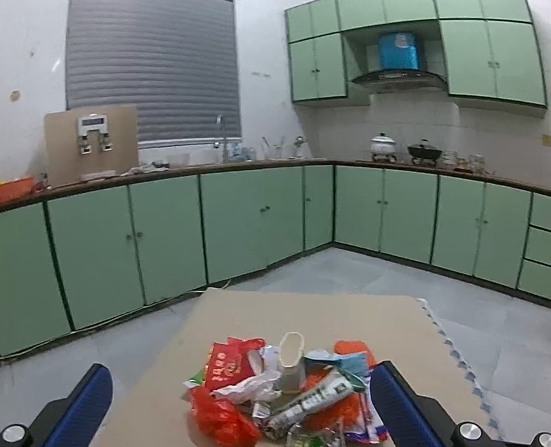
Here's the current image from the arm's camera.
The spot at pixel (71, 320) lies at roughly 131.1 centimeters from the camera.
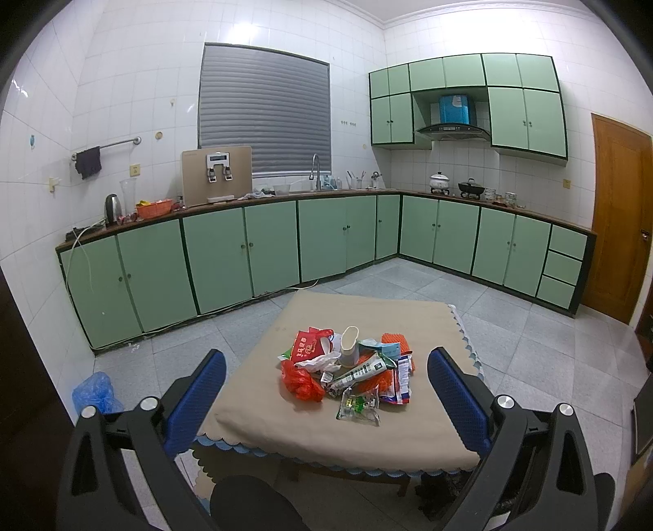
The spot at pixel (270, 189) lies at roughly 181.3 centimeters from the camera.
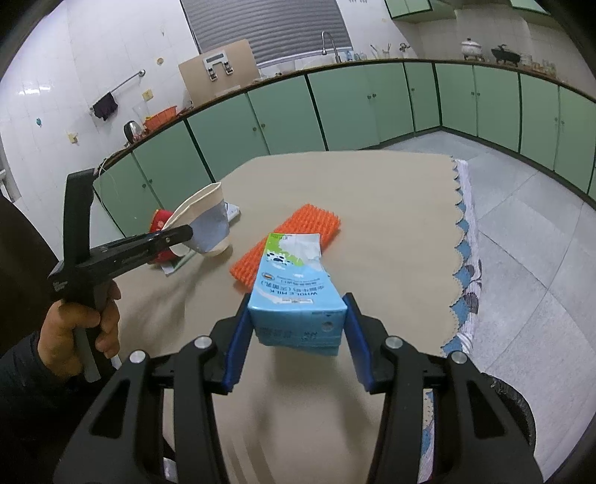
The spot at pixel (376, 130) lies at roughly 163.8 centimeters from the camera.
